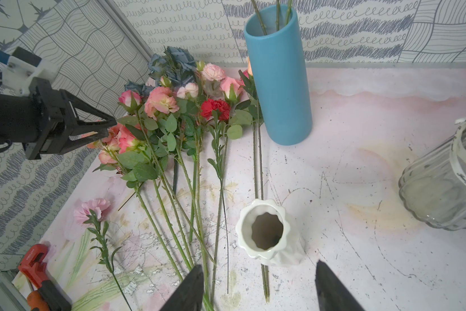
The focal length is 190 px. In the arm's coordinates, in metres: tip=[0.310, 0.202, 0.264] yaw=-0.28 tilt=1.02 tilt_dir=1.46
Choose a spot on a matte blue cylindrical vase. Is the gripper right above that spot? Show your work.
Matte blue cylindrical vase: pixel (275, 50)
Spot straight below the gripper: (298, 283)
Gap right in the image ≈ 0.013 m, ignoring height (the point only appears left of the landing spot because of the viewpoint)
Gap up in the image ≈ 0.238 m
Image right, in the arm's axes = (cos(yaw), sin(yaw)) = (cos(-0.28), sin(-0.28)) = (0.961, -0.276)
Image up, in the arm's axes = (-sin(yaw), cos(yaw)) = (0.276, 0.961)
Move = gap right · image right + gap up · image up = 0.013 · (0.961, -0.276) + 0.238 · (0.276, 0.961) = (0.078, 0.225) m
New position = tip + move = (0.310, 0.202) + (0.078, 0.225) = (0.388, 0.427) m
Length of the move = √(0.078² + 0.225²) = 0.238 m
Lined up (within 0.02 m)? 0.238 ≥ 0.02, so no
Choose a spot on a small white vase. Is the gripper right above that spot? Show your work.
Small white vase: pixel (281, 250)
Spot straight below the gripper: (298, 283)
Gap right in the image ≈ 0.001 m
Gap up in the image ≈ 0.020 m
Image right, in the arm's axes = (cos(yaw), sin(yaw)) = (cos(-0.28), sin(-0.28)) = (0.961, -0.276)
Image up, in the arm's axes = (-sin(yaw), cos(yaw)) = (0.276, 0.961)
Move = gap right · image right + gap up · image up = 0.001 · (0.961, -0.276) + 0.020 · (0.276, 0.961) = (0.006, 0.019) m
New position = tip + move = (0.310, 0.202) + (0.006, 0.019) = (0.316, 0.221) m
Length of the move = √(0.006² + 0.019²) = 0.01992 m
Lined up (within 0.02 m)? 0.01992 < 0.02, so yes
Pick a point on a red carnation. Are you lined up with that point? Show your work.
Red carnation: pixel (210, 105)
Spot straight below the gripper: (298, 283)
Gap right in the image ≈ -0.162 m
Gap up in the image ≈ 0.331 m
Image right, in the arm's axes = (cos(yaw), sin(yaw)) = (cos(-0.28), sin(-0.28)) = (0.961, -0.276)
Image up, in the arm's axes = (-sin(yaw), cos(yaw)) = (0.276, 0.961)
Move = gap right · image right + gap up · image up = -0.162 · (0.961, -0.276) + 0.331 · (0.276, 0.961) = (-0.064, 0.363) m
New position = tip + move = (0.310, 0.202) + (-0.064, 0.363) = (0.246, 0.565) m
Length of the move = √((-0.064)² + 0.363²) = 0.369 m
Lined up (within 0.02 m)? 0.369 ≥ 0.02, so no
